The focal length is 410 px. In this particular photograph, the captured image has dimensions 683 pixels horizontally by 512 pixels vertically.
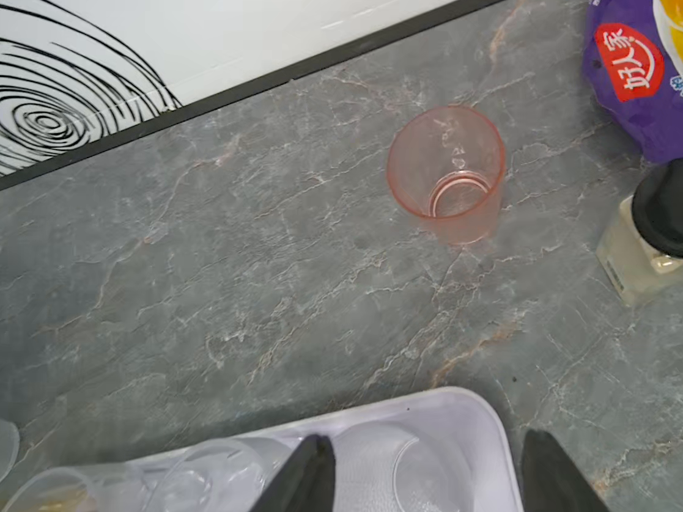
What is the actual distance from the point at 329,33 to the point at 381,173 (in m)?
0.174

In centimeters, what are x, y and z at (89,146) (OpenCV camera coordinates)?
(-28.7, -12.3, 54.4)

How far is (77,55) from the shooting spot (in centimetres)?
45.2

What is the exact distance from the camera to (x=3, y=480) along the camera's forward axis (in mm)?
427

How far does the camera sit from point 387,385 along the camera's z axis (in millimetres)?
300

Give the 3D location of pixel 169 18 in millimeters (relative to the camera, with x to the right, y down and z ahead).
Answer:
(-158, -213, 413)

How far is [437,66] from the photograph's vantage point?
35.2cm

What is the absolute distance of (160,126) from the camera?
48.6 centimetres

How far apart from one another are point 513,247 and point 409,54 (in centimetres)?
20.1

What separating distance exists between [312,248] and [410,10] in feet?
0.816

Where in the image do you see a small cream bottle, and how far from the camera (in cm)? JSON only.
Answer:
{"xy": [671, 229], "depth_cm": 15.4}

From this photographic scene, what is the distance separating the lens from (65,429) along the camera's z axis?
413 millimetres

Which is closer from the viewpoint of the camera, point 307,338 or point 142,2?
point 307,338

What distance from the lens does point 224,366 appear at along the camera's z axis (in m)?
0.362

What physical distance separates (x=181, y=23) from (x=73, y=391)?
12.84 inches

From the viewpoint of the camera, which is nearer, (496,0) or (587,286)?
(587,286)

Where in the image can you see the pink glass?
(445,172)

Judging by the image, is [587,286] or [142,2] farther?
[142,2]

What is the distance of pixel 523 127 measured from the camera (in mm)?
302
